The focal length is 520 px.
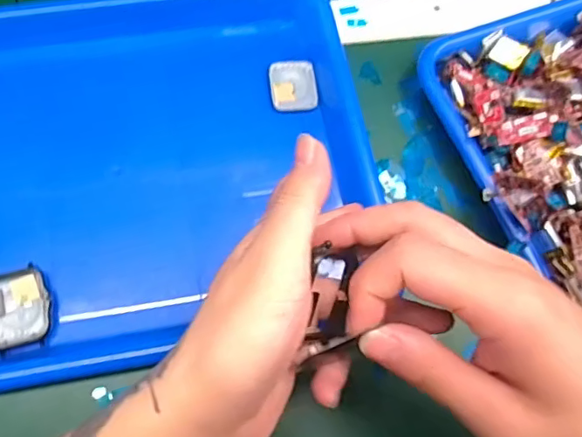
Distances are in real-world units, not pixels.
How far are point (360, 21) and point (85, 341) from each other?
0.999 feet

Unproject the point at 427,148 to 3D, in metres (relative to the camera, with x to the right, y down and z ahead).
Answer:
(0.095, -0.052, 0.378)

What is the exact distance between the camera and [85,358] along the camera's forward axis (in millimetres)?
305

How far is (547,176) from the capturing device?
33.8 centimetres

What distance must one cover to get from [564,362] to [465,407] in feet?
0.130

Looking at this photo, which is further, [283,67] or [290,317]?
[283,67]

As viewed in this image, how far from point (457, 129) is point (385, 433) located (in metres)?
0.196

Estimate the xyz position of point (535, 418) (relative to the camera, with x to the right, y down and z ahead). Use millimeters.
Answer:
(86, 71, 202)

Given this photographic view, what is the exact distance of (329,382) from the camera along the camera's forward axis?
23.2 centimetres

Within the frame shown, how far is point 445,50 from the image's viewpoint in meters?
0.366

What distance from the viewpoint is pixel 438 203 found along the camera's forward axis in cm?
37.0

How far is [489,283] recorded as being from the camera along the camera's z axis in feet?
0.654

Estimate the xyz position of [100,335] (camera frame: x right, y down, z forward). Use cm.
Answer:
(-11.8, 7.0, 31.0)

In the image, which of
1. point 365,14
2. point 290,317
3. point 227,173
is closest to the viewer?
point 290,317

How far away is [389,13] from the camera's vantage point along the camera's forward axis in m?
0.404

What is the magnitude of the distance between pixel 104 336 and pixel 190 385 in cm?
14.5

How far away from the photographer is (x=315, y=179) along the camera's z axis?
204 millimetres

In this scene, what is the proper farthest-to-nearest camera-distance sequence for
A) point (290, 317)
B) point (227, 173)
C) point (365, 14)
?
point (365, 14), point (227, 173), point (290, 317)

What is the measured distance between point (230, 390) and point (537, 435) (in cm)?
11.2

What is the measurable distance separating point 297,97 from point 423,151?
98mm

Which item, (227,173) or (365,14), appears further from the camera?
(365,14)

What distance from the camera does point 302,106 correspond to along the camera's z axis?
0.367 meters
